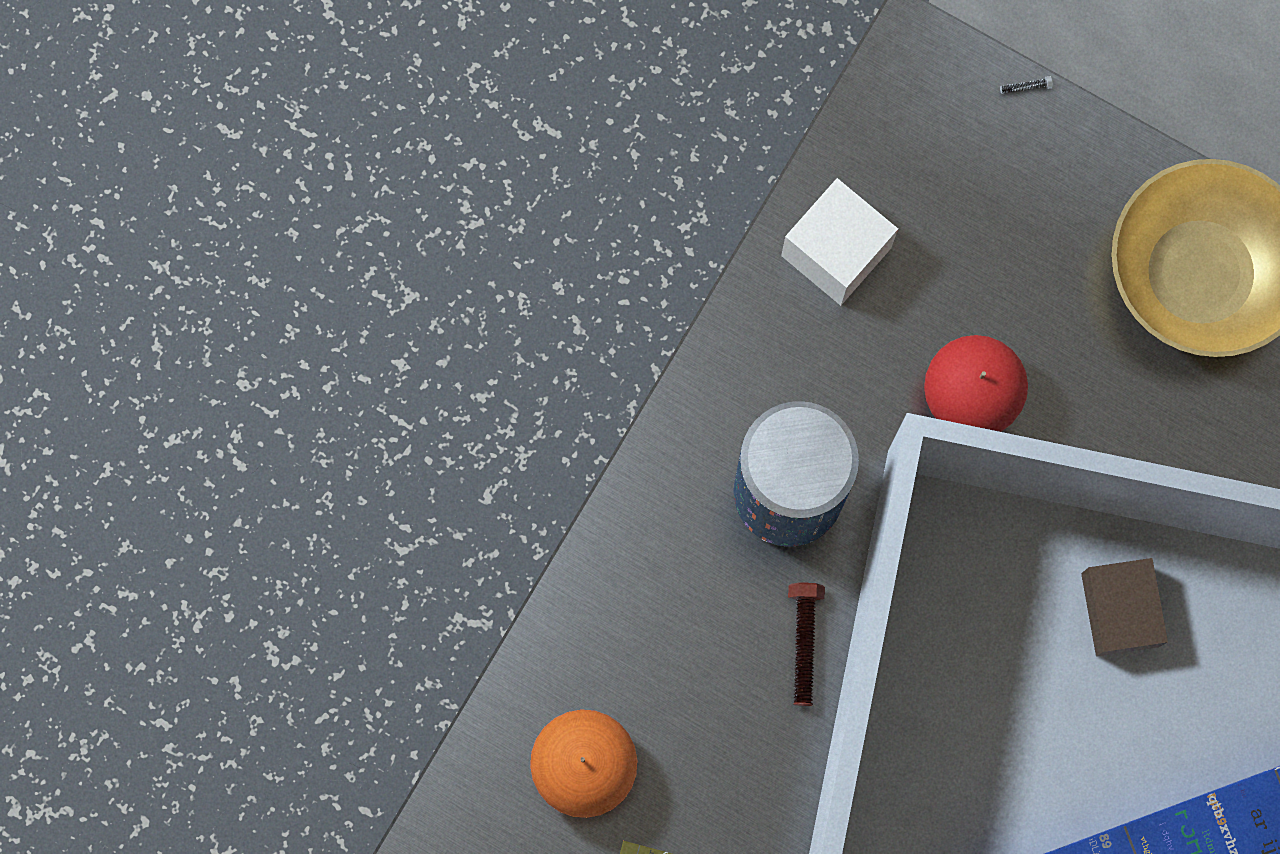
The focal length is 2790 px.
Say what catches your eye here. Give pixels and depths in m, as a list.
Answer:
- bolt (1028, 85): 1.710 m
- can (795, 473): 1.548 m

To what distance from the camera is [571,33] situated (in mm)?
2432

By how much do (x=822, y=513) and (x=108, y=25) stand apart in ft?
3.685

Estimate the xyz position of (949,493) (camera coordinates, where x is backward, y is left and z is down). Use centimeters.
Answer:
(-166.6, -18.5, 4.0)

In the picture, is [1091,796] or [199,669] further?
[199,669]

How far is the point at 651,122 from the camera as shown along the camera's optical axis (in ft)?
7.929

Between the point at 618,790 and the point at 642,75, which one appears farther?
the point at 642,75

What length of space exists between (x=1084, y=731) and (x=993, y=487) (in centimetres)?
15.3

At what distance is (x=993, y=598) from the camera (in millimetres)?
1655

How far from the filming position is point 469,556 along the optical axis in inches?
92.42

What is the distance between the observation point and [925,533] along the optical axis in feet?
5.452

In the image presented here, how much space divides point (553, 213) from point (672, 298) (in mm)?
127

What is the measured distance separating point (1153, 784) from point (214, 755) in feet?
3.111

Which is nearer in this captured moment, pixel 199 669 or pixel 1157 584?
pixel 1157 584

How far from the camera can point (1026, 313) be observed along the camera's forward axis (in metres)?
1.689

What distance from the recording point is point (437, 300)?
238.8cm

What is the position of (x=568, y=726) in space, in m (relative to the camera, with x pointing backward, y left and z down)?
(-1.594, 0.041, 0.171)

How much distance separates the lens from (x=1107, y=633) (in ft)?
5.326
